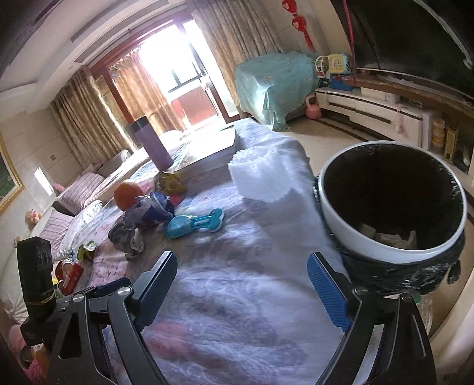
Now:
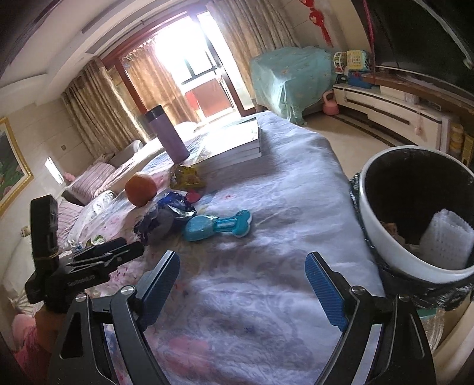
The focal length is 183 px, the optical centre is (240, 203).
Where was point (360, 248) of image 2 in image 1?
[319, 236]
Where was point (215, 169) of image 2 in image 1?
[195, 175]
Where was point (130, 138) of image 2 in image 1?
[118, 148]
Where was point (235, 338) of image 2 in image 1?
[208, 319]
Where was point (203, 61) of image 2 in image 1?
[189, 69]
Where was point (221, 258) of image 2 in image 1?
[198, 251]
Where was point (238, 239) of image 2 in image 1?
[211, 234]
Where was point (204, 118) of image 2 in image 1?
[190, 127]
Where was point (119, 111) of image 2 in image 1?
[106, 120]
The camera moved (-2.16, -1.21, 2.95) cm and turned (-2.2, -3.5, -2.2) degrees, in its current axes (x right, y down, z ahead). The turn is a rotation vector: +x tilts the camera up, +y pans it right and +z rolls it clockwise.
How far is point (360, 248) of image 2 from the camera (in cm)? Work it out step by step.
Match in image 1: (319, 236)
Lens distortion: too large to triangulate
Depth: about 13.9 cm
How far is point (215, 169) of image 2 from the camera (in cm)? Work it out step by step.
Match in image 1: (195, 175)
Lens distortion: small
Without the rotation = (195, 175) rotated by (2.2, 3.5, 2.2) degrees = (208, 167)
Parallax in x = 208 - 215 = -7 px, too small to triangulate
Depth: about 39.3 cm
